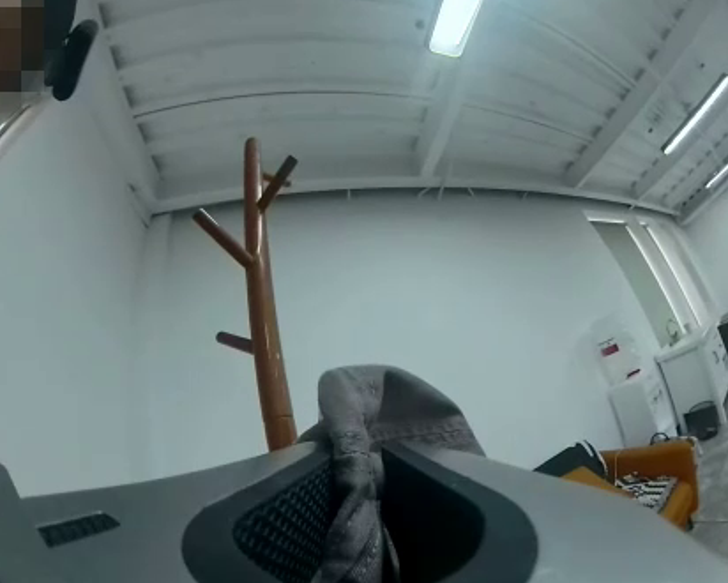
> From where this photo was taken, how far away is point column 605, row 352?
142.0 centimeters
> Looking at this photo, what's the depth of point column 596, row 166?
195.8 centimeters
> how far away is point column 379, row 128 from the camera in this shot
161.1 centimeters
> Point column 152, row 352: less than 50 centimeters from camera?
no
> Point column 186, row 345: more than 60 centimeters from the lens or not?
yes
